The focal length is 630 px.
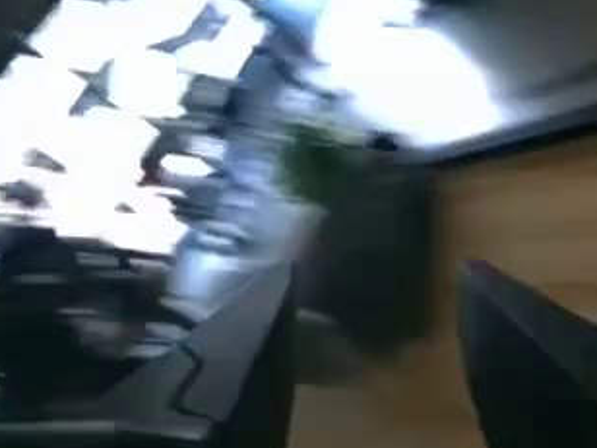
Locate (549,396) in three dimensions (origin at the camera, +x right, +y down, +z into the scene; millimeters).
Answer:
(29, 20, 72)

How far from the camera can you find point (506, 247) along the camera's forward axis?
507 millimetres

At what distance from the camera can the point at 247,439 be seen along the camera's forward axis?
0.068 meters

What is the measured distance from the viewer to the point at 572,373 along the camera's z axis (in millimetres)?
67

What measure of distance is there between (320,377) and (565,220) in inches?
10.99

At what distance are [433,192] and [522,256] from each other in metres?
0.198

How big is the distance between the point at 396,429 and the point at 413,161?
0.327m

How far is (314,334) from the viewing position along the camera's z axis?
58.7 centimetres

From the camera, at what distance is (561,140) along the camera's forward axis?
0.522 m

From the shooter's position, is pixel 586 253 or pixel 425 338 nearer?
pixel 586 253

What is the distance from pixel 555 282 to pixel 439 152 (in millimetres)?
274

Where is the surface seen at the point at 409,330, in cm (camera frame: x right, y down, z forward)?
(9.9, 9.3, 55.8)

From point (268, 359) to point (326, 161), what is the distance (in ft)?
2.152

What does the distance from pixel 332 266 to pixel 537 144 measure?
21.3 cm

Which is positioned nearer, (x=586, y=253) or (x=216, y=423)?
(x=216, y=423)

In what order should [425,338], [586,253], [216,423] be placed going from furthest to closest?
[425,338], [586,253], [216,423]

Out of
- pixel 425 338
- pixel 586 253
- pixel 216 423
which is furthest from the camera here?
pixel 425 338

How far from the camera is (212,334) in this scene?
7.9cm

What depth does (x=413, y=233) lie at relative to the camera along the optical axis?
60.0 cm

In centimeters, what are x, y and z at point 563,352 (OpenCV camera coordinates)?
(3.0, 1.5, 7.2)

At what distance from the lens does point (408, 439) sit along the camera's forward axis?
47.7cm

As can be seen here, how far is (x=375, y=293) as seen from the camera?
1.830 feet
